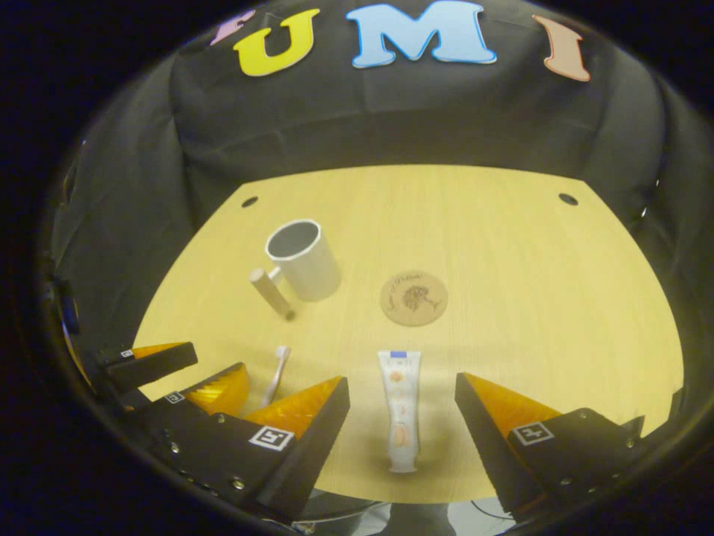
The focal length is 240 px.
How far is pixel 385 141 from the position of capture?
532 mm

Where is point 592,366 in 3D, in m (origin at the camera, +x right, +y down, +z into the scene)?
(0.298, 0.149, 0.167)

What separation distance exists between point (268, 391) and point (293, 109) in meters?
0.686

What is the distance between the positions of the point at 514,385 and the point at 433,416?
10.4cm

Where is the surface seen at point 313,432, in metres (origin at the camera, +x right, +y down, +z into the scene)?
(-0.023, 0.077, 0.077)

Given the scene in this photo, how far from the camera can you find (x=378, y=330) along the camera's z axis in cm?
29.6

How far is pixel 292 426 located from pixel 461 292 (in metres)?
0.289

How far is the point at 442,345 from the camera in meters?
0.260

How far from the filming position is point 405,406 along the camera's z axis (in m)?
0.210

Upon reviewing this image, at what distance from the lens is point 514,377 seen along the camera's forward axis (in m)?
0.204

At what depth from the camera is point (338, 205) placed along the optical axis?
52.1cm

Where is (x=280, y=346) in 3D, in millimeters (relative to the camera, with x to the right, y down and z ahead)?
(-109, 119, 300)

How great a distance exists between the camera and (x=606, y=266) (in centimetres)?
25.4

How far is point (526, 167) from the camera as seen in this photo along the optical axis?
0.464 meters

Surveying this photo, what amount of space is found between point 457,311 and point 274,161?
0.709 m

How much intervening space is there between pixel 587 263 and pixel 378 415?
43.9 centimetres

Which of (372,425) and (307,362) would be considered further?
(307,362)

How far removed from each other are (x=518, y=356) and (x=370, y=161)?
0.619 m

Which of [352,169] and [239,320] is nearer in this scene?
[239,320]

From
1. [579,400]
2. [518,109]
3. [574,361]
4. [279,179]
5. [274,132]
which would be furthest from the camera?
[279,179]

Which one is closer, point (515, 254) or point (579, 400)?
point (579, 400)

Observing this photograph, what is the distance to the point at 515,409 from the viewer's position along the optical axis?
73 millimetres

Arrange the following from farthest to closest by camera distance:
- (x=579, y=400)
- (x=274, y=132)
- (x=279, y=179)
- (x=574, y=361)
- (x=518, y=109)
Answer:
(x=279, y=179)
(x=274, y=132)
(x=518, y=109)
(x=574, y=361)
(x=579, y=400)
